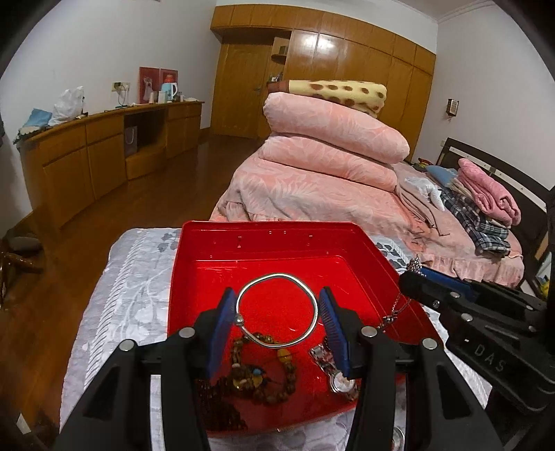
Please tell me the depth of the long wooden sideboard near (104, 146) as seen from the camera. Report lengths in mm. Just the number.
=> 1019
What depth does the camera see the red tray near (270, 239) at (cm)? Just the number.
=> 29.2
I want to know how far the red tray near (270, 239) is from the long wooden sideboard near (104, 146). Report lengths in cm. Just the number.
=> 154.0
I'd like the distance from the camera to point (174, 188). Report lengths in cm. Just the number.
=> 148.3
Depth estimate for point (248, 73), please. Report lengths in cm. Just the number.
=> 282.7
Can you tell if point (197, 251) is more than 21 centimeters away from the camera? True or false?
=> true
